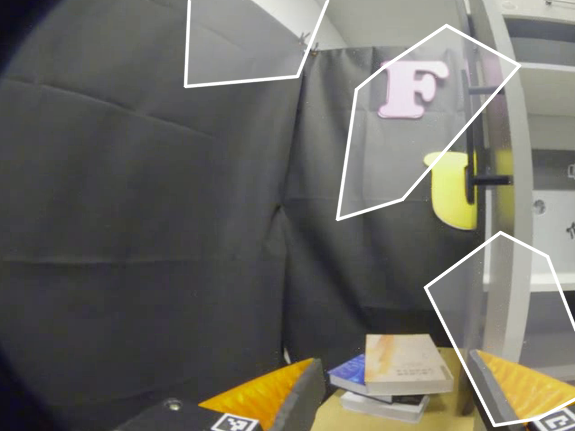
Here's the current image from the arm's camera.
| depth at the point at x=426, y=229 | 0.796 m |
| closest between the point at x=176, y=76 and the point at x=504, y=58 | the point at x=504, y=58 |
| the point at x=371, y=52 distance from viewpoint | 0.998 m |
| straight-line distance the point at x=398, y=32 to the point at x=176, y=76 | 2.601 m |
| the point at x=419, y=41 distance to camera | 2.260 m |
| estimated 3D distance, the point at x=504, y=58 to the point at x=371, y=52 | 1.047 m |
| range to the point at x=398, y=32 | 2.216 m |
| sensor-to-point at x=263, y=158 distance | 0.970 m |
